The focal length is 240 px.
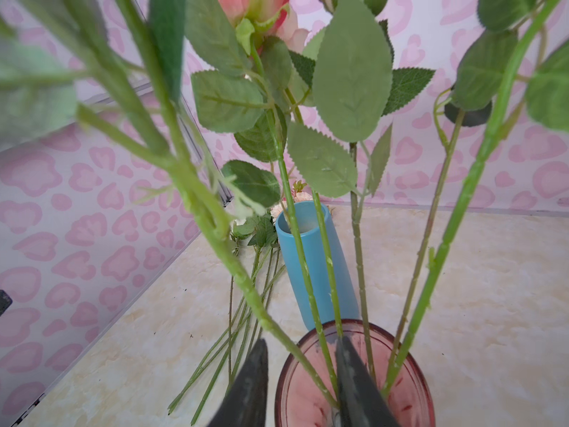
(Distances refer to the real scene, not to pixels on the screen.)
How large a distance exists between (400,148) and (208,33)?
1.637ft

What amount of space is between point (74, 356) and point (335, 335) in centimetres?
72.4

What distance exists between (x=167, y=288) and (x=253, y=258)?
230 mm

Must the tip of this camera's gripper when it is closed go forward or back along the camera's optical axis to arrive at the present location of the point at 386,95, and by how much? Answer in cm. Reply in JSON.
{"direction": "forward", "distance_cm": 4.1}

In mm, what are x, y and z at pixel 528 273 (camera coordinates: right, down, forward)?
(402, 92, 364)

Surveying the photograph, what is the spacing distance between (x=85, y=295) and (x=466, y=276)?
0.837 meters

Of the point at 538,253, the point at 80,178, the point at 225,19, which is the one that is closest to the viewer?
the point at 225,19

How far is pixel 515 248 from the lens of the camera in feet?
1.317

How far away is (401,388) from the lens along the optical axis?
0.156 m

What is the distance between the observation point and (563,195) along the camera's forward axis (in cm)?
42.5

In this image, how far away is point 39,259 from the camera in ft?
1.807

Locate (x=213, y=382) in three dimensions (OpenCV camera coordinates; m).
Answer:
(-0.116, 0.263, 0.404)

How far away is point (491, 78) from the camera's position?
9.6cm

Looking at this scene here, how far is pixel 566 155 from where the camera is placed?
393mm

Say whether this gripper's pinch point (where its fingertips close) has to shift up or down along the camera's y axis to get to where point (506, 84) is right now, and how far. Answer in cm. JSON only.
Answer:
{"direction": "up", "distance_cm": 9.7}

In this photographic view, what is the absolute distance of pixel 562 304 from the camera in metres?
0.319

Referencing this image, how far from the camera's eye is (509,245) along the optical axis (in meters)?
0.410

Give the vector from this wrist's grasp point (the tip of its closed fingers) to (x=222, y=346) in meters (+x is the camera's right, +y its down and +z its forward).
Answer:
(-0.117, 0.175, 0.348)

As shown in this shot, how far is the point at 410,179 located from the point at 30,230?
2.766 ft

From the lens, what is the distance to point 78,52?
0.226 feet

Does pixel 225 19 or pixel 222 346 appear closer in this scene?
pixel 225 19

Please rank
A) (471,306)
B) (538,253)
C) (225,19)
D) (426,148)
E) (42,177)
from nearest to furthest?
(225,19), (471,306), (538,253), (426,148), (42,177)

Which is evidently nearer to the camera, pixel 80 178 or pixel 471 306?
pixel 471 306

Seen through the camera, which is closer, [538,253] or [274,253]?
[538,253]

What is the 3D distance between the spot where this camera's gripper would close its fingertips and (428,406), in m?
0.104

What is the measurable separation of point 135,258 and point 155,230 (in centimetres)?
9.0

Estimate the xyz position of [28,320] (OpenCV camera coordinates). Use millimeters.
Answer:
(-539, 212, 541)
